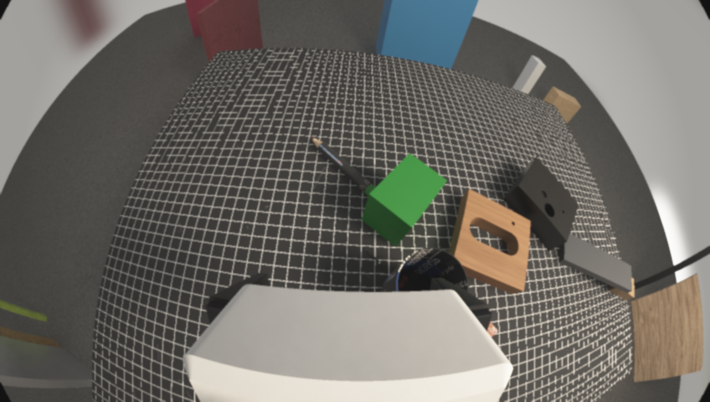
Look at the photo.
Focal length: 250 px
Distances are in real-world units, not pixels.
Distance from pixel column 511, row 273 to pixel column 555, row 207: 6.0 in
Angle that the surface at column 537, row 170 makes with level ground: 0 deg
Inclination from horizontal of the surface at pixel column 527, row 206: 90 deg
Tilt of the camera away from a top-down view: 29 deg
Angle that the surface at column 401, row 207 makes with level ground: 0 deg
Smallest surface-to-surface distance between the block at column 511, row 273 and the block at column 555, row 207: 0.5 in
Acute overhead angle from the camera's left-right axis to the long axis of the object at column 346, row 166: 46 deg
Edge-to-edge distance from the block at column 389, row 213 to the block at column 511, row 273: 1.8 in
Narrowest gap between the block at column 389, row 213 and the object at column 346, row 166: 0.3 in
